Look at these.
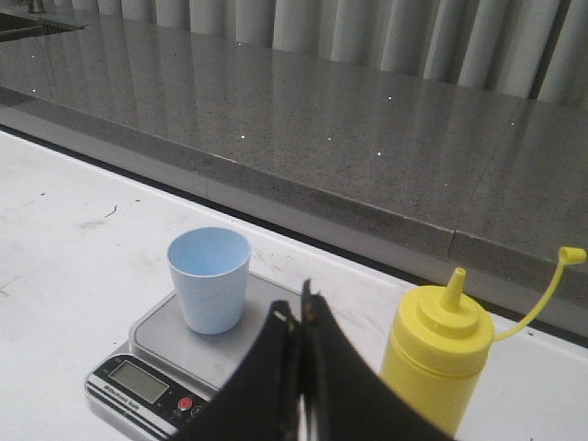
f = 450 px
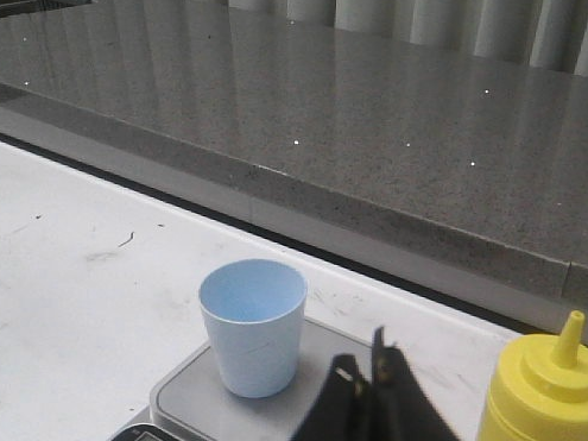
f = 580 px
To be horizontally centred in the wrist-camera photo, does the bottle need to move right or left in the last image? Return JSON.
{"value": "left"}
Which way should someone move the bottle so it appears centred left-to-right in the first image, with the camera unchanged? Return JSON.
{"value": "left"}
